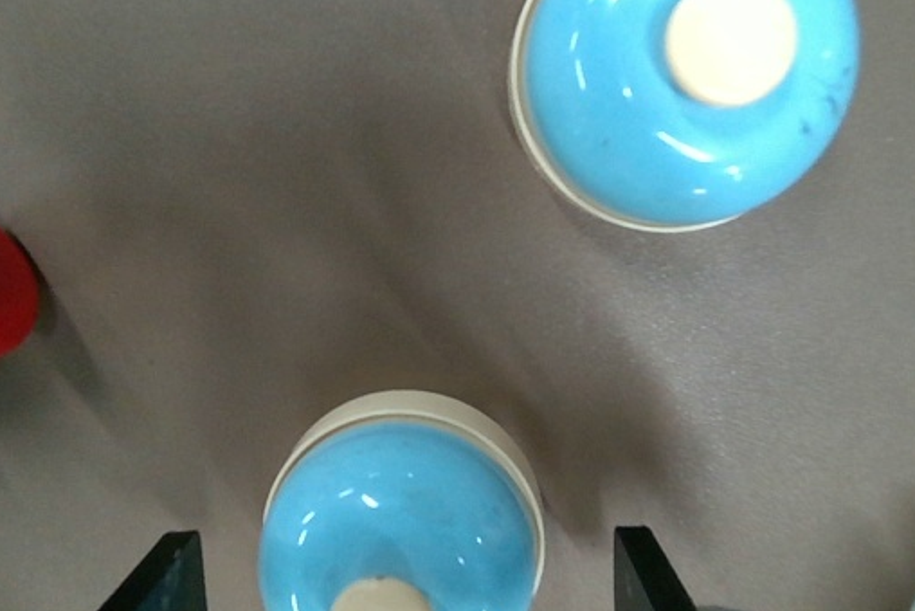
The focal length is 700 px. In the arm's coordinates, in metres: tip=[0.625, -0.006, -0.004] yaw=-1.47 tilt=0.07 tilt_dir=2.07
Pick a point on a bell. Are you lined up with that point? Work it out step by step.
Bell: at (400, 545)
Going straight down, the gripper lands at: (408, 541)
Gap right in the picture ≈ 0.003 m
Gap up in the picture ≈ 0.017 m
Picture right, in the arm's axes = (cos(yaw), sin(yaw)) = (cos(-1.47), sin(-1.47)) = (0.101, -0.995)
Picture up, in the arm's axes = (-sin(yaw), cos(yaw)) = (0.995, 0.101)
Move = gap right × picture right + gap up × picture up = 0.003 × (0.101, -0.995) + 0.017 × (0.995, 0.101) = (0.017, -0.001) m
New position = tip + move = (0.625, -0.006) + (0.017, -0.001) = (0.642, -0.007) m
Distance to move = √(0.017² + (-0.001)²) = 0.017 m
Lined up (within 0.02 m)? 0.017 < 0.02, so yes
